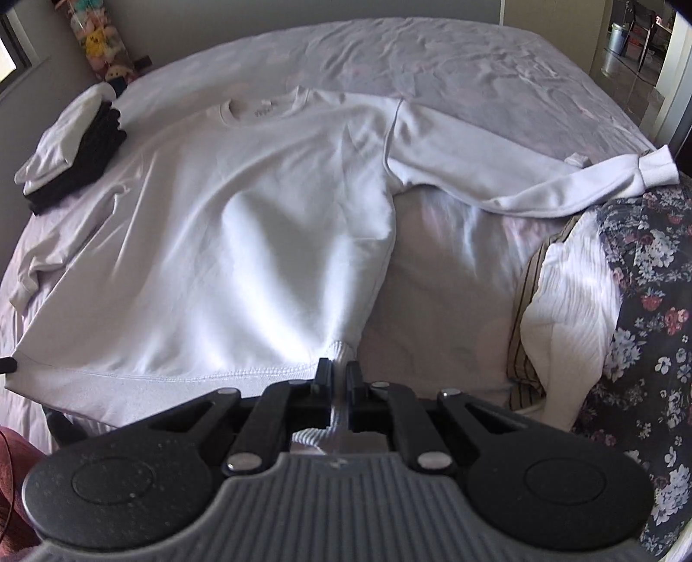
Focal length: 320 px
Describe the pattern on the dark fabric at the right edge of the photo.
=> It has a floral print with pale and reddish flowers on a dark background.
Which one's nearer, the spot at pixel [251, 186] or the point at [567, 311]? Tell me briefly.
=> The point at [567, 311].
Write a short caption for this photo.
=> A white long-sleeved garment is spread out on a bed in front of a black gripper.
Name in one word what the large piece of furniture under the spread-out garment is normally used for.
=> Sleeping
